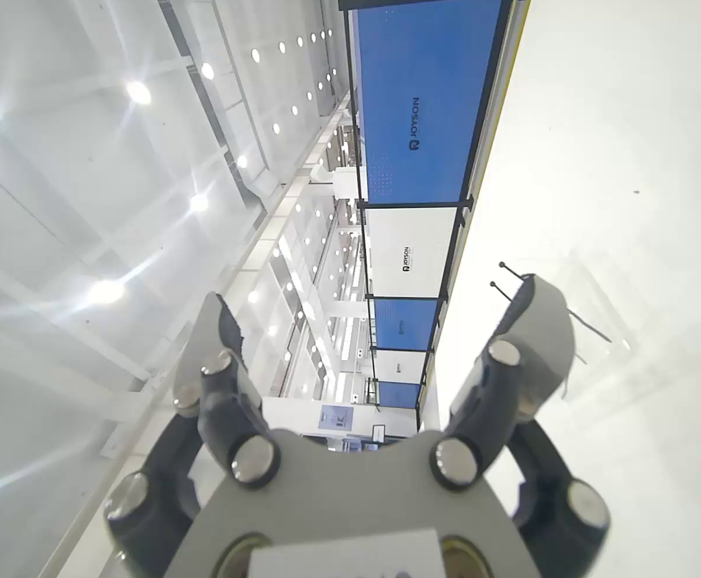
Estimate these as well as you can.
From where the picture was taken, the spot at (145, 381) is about 361 centimetres away.
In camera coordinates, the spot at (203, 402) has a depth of 8 centimetres.
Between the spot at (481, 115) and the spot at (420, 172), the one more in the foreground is the spot at (481, 115).
